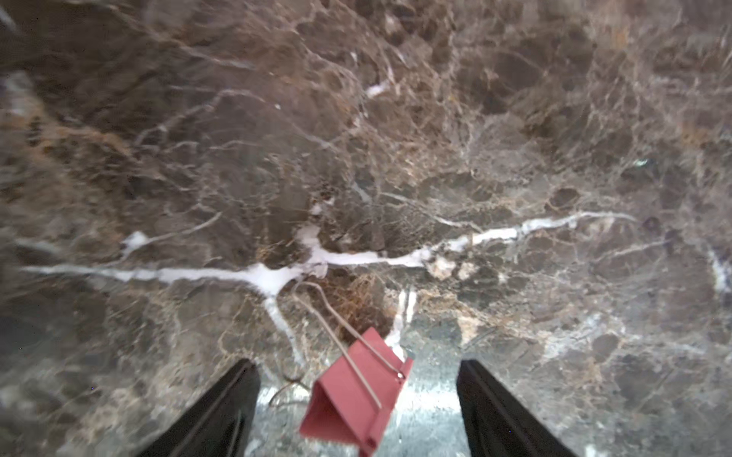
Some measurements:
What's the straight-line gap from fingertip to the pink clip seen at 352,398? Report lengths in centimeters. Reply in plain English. Something like 0.8 cm.
